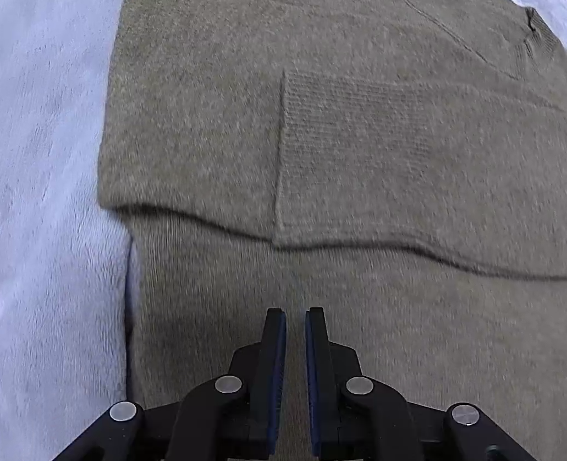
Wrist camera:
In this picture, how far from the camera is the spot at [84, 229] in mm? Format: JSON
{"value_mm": 134}
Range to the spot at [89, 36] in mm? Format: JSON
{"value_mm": 155}
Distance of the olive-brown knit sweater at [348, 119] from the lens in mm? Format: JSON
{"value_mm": 156}
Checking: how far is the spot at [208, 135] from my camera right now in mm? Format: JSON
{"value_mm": 145}
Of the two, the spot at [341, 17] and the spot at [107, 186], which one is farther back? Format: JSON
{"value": "spot at [341, 17]"}
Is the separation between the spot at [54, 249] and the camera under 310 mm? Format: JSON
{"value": true}
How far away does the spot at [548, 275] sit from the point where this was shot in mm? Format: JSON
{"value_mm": 171}
